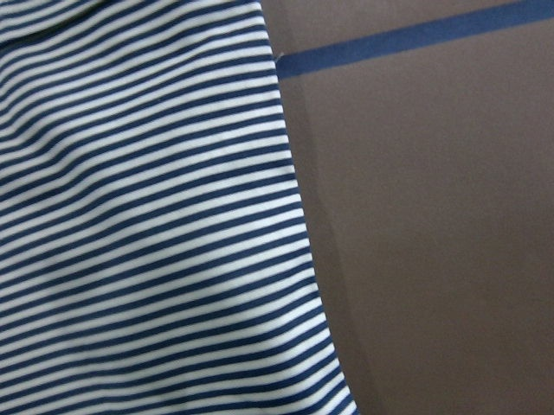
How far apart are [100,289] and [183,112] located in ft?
0.270

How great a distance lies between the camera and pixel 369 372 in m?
0.169

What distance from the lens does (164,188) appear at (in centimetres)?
16.3

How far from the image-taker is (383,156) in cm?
17.1

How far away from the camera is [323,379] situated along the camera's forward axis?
15.6 cm

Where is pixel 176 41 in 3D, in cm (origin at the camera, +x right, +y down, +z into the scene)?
(-4.4, -7.1, 17.1)

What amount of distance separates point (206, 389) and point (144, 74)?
135 mm

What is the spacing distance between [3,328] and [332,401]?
147 mm

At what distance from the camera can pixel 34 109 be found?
0.574ft

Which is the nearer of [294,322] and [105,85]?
[294,322]

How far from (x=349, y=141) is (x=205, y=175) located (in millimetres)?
63

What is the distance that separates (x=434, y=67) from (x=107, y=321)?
6.88 inches

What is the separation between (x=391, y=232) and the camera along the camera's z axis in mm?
170

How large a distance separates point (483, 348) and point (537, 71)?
0.117 metres

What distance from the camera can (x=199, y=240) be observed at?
15.7cm

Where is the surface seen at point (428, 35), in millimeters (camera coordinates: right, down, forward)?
(64, -72, 170)

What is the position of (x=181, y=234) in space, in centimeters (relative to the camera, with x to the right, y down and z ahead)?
(-3.8, 1.1, 15.9)

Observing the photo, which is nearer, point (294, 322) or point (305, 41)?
point (294, 322)

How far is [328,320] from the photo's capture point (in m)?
0.171

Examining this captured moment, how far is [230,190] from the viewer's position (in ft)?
0.527
